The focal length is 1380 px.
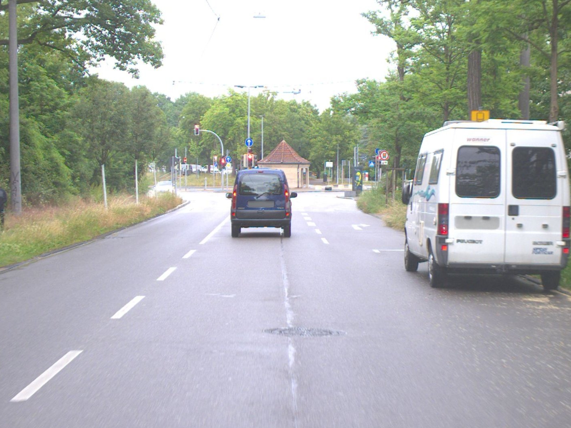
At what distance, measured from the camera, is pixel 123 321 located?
15316 mm

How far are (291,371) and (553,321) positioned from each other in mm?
5708

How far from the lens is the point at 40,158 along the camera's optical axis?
205 ft

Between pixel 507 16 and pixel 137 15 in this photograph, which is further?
pixel 137 15

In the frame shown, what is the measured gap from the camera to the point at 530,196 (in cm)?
2004

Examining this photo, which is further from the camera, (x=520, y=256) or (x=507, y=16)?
(x=507, y=16)

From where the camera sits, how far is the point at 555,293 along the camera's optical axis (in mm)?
20119

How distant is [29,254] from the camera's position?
29359 millimetres

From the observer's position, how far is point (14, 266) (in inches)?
1005

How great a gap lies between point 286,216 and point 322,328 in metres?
21.6

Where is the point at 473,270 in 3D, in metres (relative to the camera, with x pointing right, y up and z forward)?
(2.74, -0.81, 20.15)

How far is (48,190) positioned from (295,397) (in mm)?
55804

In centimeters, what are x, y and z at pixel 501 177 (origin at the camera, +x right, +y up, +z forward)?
(311, 52, 1985)

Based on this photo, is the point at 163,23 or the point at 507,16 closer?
the point at 507,16

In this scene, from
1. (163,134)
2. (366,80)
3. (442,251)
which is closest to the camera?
(442,251)

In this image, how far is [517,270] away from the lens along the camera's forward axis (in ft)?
64.8

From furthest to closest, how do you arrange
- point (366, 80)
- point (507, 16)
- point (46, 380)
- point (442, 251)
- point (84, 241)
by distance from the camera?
1. point (366, 80)
2. point (84, 241)
3. point (507, 16)
4. point (442, 251)
5. point (46, 380)

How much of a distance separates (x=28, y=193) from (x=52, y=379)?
1721 inches

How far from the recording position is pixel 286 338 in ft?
44.4

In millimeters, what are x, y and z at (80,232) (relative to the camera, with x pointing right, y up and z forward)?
(-5227, -474, 35327)

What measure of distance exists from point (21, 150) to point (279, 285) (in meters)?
45.0

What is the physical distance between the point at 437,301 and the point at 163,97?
39.6m

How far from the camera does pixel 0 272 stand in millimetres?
24431
